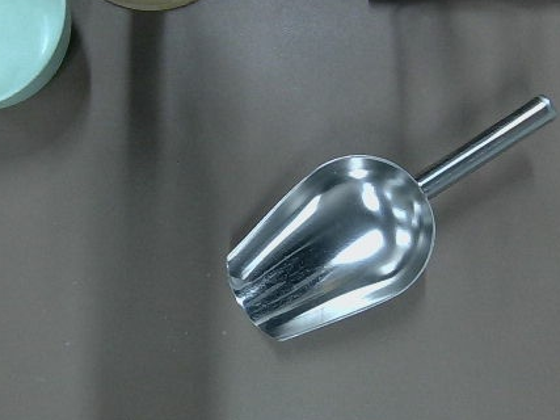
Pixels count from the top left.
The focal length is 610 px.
Q: So how far away from us is the spot at pixel 25,166 in this picture? Use a full sentence.
A: The spot at pixel 25,166 is at a depth of 45.0 centimetres.
Q: So how far away from us is the spot at pixel 234,387 in this picture? Use a full sentence.
A: The spot at pixel 234,387 is at a depth of 42.7 centimetres.
Q: So how far away from us is the spot at pixel 88,37 in this picture? Use a full sentence.
A: The spot at pixel 88,37 is at a depth of 45.9 centimetres.
Q: So how far away from us is the spot at pixel 537,293 in this picture? Use a full sentence.
A: The spot at pixel 537,293 is at a depth of 42.8 centimetres.
Q: So how far away from us is the spot at pixel 445,37 in this picture? Use a full sentence.
A: The spot at pixel 445,37 is at a depth of 45.0 centimetres.
Q: So how far away from us is the spot at pixel 20,404 in this picture? Use a full sentence.
A: The spot at pixel 20,404 is at a depth of 43.1 centimetres.
Q: From this vantage point, how far off is the spot at pixel 285,59? Use a full sentence.
A: From where the picture was taken, the spot at pixel 285,59 is about 45.2 centimetres away.
Q: I'd like to know the distance between the spot at pixel 234,387 and the spot at pixel 20,404. Use a full sentence.
A: The vector from the spot at pixel 234,387 to the spot at pixel 20,404 has a length of 15.8 centimetres.
